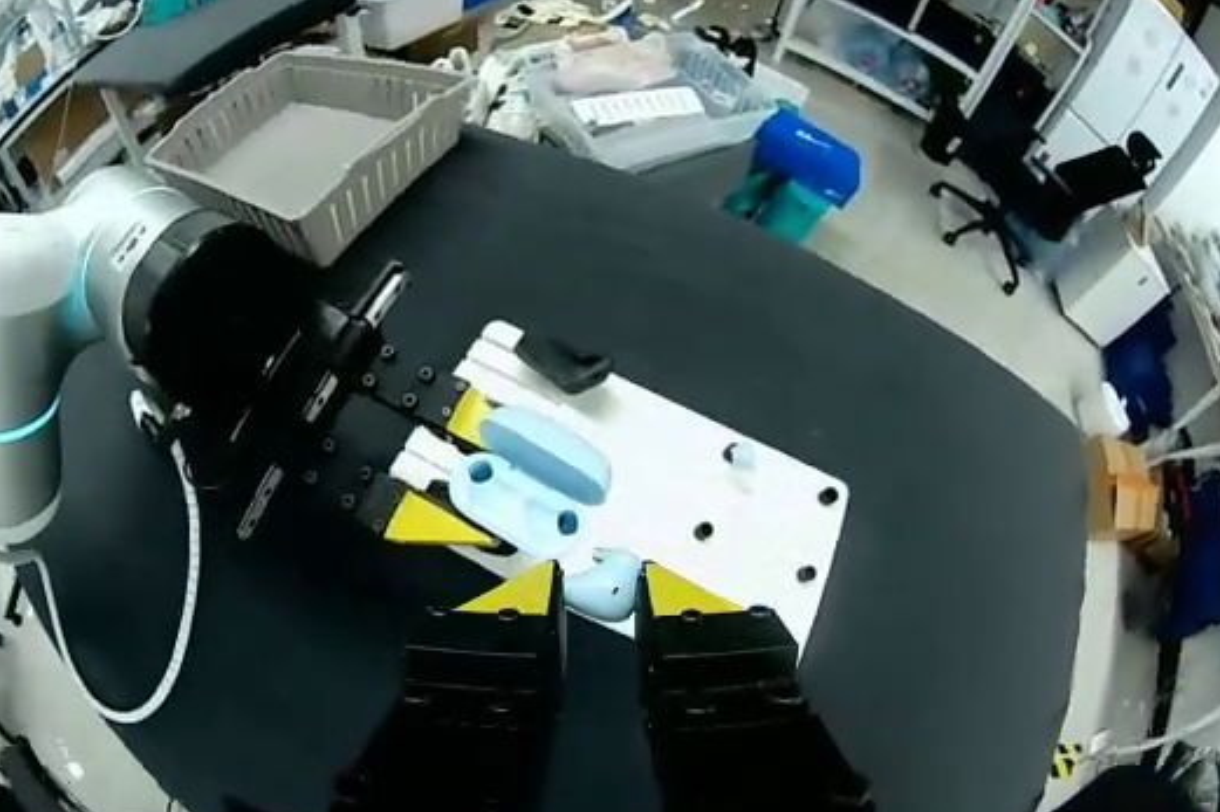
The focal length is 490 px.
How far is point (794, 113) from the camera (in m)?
1.24
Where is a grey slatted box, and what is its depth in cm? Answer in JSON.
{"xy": [307, 143], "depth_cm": 46.9}
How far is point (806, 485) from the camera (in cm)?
33.1
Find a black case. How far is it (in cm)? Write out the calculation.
Pixel: (565, 366)
Edge pixels: (516, 348), (603, 381)
Span in the image = √((603 − 516)² + (381 − 348)²) = 93 px
Physical span ≈ 6.3 cm
Depth = focal length × physical span / span in the image = 490 × 6.3 / 93 = 33.2 cm
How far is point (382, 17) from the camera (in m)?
1.15
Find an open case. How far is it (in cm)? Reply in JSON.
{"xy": [542, 455], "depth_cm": 15.3}
